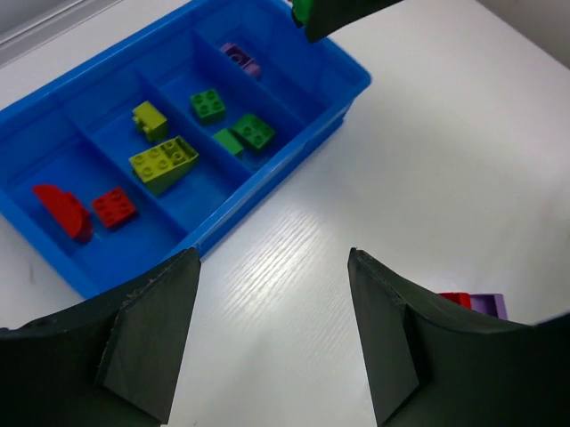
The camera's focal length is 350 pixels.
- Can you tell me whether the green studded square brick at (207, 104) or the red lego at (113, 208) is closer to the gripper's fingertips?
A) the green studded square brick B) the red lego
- B) the red lego
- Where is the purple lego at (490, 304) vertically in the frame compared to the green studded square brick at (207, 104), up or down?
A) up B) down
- B) down
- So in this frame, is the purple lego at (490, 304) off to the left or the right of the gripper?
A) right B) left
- A) right
